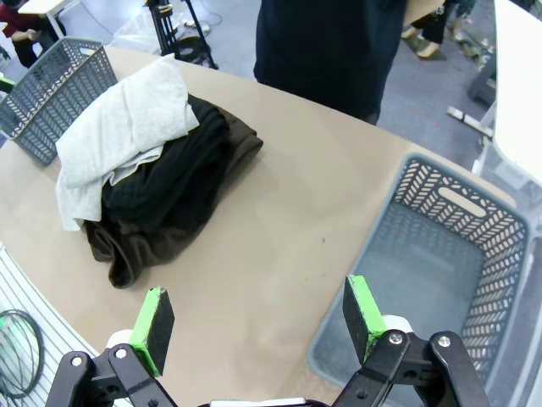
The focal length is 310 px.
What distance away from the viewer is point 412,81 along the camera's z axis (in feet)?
5.96

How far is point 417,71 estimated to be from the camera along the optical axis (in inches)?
73.22

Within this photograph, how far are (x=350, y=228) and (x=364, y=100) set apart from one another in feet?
1.17

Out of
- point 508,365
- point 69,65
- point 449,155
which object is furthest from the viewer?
point 449,155

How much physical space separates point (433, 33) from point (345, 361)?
7.645 feet

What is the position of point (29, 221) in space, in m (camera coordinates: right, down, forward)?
(-0.514, 0.024, 0.516)

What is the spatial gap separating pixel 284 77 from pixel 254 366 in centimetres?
60.8

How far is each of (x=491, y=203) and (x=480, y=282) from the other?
140 millimetres

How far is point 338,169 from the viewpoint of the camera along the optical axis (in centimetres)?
51.9

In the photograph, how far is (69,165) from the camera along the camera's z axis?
0.35m

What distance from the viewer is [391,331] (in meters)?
0.10

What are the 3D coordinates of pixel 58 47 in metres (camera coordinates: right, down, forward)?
(-0.569, -0.436, 0.606)

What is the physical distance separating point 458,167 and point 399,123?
129.5cm

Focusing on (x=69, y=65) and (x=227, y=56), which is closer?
(x=69, y=65)

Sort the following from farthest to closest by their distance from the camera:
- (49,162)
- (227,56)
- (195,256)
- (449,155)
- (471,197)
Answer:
1. (227,56)
2. (449,155)
3. (49,162)
4. (195,256)
5. (471,197)

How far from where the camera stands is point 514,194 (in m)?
1.41

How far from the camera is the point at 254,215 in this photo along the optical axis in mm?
492

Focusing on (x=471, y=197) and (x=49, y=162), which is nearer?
(x=471, y=197)

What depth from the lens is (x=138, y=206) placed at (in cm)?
36.3

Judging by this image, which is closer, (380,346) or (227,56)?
(380,346)

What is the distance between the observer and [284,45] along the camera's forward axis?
0.59 m

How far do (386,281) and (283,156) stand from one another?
0.894 feet

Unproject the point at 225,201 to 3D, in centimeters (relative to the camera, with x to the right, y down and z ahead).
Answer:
(-7.3, -1.5, 50.5)
